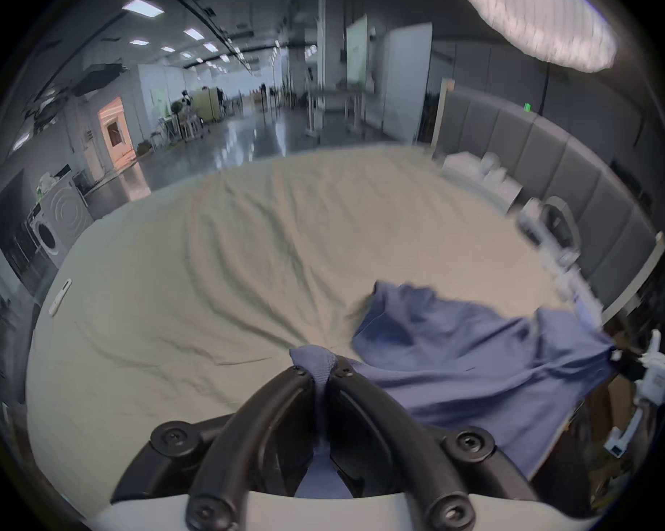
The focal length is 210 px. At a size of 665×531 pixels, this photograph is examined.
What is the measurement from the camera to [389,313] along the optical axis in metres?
0.273

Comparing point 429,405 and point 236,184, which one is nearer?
point 429,405

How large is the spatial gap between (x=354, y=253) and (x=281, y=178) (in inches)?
15.18

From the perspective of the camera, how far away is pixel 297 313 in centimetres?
29.3

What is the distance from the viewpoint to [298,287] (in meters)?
0.324

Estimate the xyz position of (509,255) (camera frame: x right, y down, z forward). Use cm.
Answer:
(45.1, -2.9, 39.8)

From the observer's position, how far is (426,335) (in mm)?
268

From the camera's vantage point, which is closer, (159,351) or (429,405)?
(429,405)

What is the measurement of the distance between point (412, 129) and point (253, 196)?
8.859 feet

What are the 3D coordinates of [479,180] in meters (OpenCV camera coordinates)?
(0.497, -0.289, 0.543)

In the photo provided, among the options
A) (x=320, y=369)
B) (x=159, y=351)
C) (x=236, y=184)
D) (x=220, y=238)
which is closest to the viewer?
(x=320, y=369)

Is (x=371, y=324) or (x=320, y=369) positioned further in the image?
(x=371, y=324)

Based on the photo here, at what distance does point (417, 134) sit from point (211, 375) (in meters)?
3.045

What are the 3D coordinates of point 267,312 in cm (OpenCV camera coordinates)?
(-9.7, 7.1, 29.1)

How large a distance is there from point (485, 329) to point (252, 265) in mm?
417

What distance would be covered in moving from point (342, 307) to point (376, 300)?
0.168 ft

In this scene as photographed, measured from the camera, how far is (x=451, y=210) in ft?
1.647

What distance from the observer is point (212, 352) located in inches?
9.51

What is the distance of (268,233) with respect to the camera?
410 mm

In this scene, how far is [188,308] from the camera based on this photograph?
11.21 inches

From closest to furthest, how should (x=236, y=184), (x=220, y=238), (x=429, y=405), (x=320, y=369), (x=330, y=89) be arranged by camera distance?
(x=320, y=369)
(x=429, y=405)
(x=220, y=238)
(x=236, y=184)
(x=330, y=89)

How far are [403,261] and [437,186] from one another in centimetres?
40.3

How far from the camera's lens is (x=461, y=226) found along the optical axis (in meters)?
0.455
